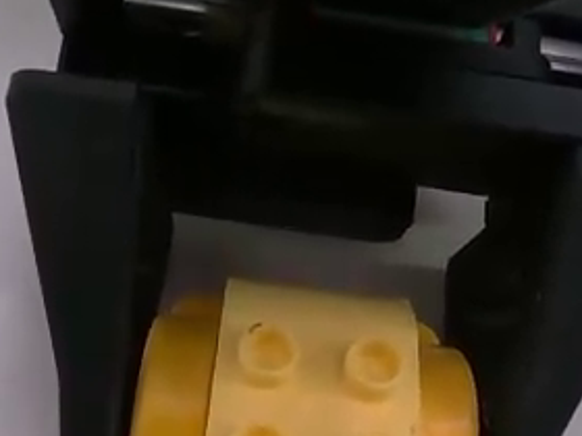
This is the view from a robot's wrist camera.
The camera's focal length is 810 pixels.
From this vantage point, how far off is pixel (325, 304)? The depth is 13.2 centimetres.
I'd like the distance from the camera to pixel (34, 324). 16.7 centimetres, roughly.
Distance of pixel (287, 308) from camera < 32 centimetres? Write 1 for yes and 0 for no. 1
Based on this photo, what's the distance between pixel (34, 324) and pixel (312, 385)? Straight line: 7.2 centimetres.
Report the depth value at pixel (298, 295). Looks like 13.3 centimetres.
From where this photo was taken, how far away is pixel (379, 318)? 13.1 centimetres or so.
Let me know the depth of pixel (506, 407). Pixel (506, 407) sits about 12.4 centimetres away.
